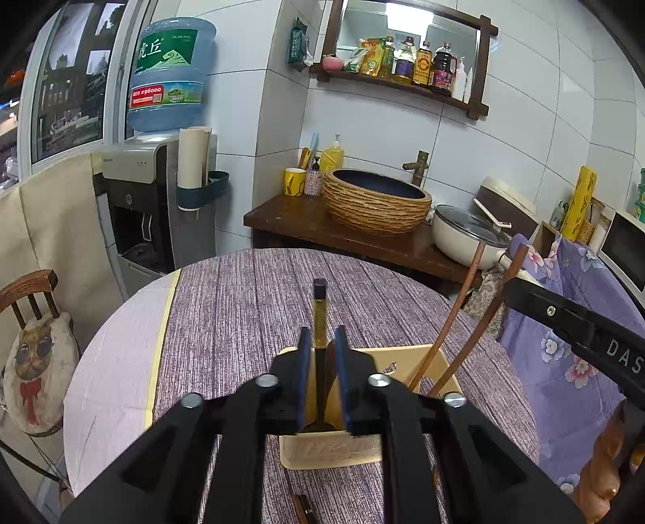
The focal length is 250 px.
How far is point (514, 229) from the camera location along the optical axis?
0.717m

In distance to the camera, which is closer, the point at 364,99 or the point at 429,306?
the point at 429,306

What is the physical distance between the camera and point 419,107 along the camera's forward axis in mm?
812

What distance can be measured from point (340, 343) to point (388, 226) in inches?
25.83

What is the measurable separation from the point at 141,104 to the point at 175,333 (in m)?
0.639

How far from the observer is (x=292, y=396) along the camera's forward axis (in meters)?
0.073

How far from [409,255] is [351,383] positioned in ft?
2.151

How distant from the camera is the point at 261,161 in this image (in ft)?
2.498

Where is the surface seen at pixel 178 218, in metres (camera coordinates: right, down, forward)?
(-0.437, -0.159, 0.646)

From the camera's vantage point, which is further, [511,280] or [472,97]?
[472,97]

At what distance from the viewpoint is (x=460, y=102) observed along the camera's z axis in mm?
690

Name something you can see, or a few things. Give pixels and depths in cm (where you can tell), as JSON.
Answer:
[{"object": "wooden chair", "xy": [32, 290]}, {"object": "cream plastic utensil holder", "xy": [331, 450]}, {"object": "sink counter", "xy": [363, 238], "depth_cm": 73.1}, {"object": "floral-covered seat", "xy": [564, 363]}, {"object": "gold-and-black handle", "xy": [321, 319]}]

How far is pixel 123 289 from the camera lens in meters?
0.779

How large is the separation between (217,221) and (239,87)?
0.499 metres

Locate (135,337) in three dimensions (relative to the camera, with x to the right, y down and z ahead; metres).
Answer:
(-0.298, 0.106, 0.299)

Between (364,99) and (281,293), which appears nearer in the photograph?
(281,293)

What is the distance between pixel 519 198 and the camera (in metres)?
0.710

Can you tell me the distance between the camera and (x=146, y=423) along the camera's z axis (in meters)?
0.202
